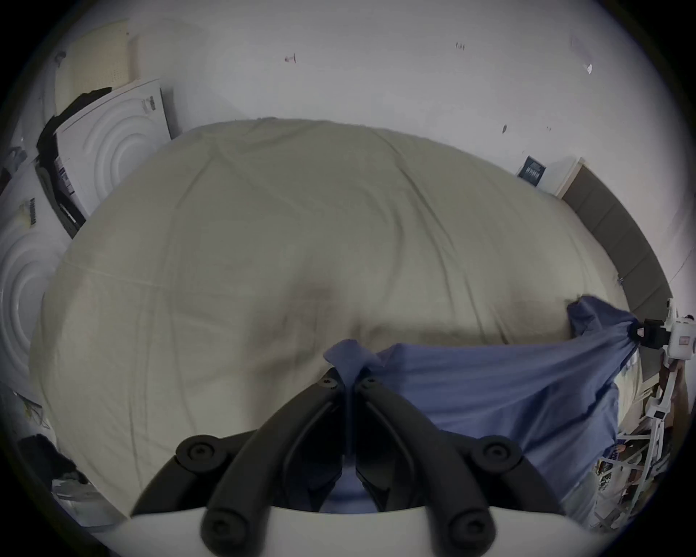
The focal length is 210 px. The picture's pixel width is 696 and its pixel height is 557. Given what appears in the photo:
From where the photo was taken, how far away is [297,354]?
0.185 m

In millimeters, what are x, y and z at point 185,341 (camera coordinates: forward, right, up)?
(168, -173, -66)

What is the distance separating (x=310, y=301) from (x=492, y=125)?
42.62 inches

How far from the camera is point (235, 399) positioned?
15.0 centimetres

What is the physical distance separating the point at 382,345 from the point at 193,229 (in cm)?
30.9

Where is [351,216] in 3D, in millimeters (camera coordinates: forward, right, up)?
(304, 5, 96)

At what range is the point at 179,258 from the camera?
0.219 meters

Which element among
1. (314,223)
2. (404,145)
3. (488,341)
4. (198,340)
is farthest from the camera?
(404,145)

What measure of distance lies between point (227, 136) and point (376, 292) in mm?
672

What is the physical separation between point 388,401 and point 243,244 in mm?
252

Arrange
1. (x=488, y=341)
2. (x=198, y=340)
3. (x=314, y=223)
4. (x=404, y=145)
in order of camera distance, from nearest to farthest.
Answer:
(x=198, y=340)
(x=488, y=341)
(x=314, y=223)
(x=404, y=145)

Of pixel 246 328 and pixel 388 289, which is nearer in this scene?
pixel 246 328

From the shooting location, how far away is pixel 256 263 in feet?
0.767

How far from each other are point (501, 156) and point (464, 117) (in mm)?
290

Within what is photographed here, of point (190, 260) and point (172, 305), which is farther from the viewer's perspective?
point (190, 260)

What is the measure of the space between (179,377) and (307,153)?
487 mm

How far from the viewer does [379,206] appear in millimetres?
329

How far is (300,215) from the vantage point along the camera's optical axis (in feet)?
0.951

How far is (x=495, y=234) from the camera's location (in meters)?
0.356

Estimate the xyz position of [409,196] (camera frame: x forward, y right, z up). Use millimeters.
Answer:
(367, 117, 162)

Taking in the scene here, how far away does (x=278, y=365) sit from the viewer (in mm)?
177

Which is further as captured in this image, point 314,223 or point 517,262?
point 517,262

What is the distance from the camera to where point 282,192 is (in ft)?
1.047
